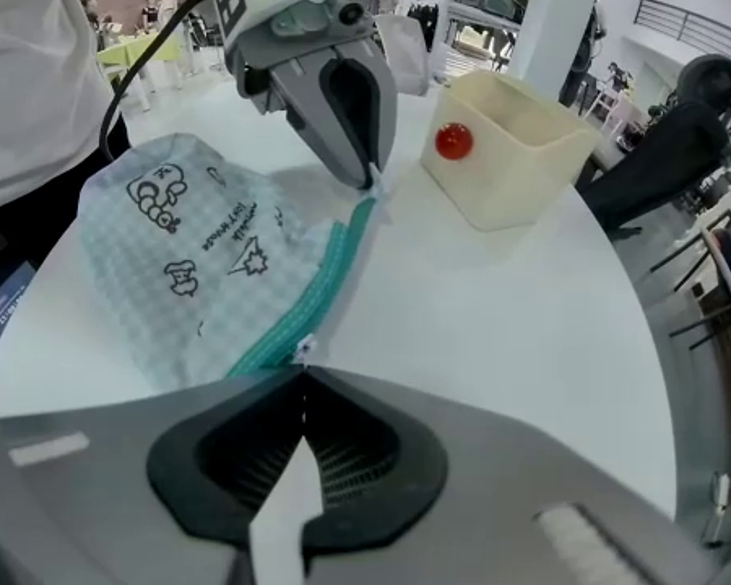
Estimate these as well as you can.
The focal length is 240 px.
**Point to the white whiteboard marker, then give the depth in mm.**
Not in frame

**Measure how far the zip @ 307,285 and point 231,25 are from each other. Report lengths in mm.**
176mm

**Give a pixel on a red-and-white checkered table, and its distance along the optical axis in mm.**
No red-and-white checkered table in view

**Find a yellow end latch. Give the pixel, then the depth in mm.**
Yellow end latch not found

